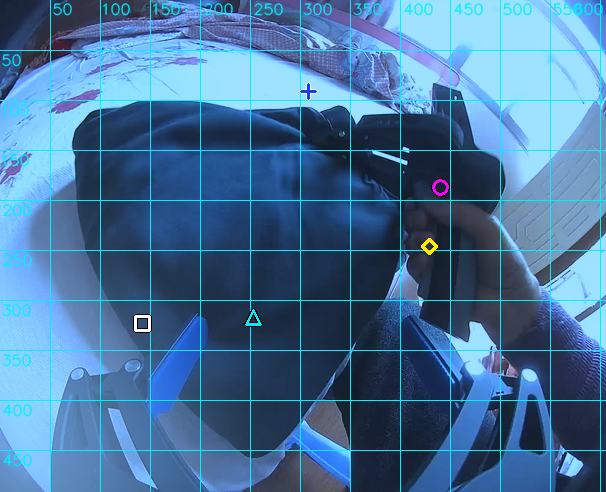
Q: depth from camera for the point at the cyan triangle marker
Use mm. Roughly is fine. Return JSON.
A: {"value_mm": 121}
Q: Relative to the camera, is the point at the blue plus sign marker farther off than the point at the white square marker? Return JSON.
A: {"value": true}
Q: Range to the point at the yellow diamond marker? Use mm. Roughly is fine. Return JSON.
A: {"value_mm": 147}
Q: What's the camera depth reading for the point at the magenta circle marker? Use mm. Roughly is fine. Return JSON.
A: {"value_mm": 142}
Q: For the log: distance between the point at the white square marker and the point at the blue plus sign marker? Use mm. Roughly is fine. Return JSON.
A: {"value_mm": 566}
